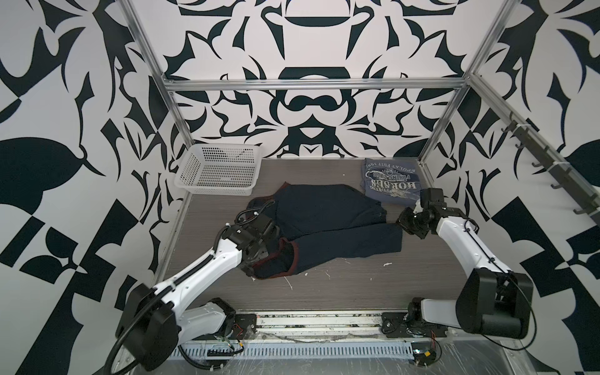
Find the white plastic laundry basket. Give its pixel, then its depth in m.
(212, 168), 1.188 m
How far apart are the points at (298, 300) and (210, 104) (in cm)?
87.0
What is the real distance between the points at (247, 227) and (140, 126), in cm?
55.5
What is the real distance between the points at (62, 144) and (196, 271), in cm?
44.9
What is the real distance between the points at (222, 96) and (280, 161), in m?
0.430
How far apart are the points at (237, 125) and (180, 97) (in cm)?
25.9
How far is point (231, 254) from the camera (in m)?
0.532
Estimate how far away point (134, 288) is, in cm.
42.2
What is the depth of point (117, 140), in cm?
73.1
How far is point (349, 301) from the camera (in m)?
0.807
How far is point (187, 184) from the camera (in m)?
1.074
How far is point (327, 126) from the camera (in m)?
1.134
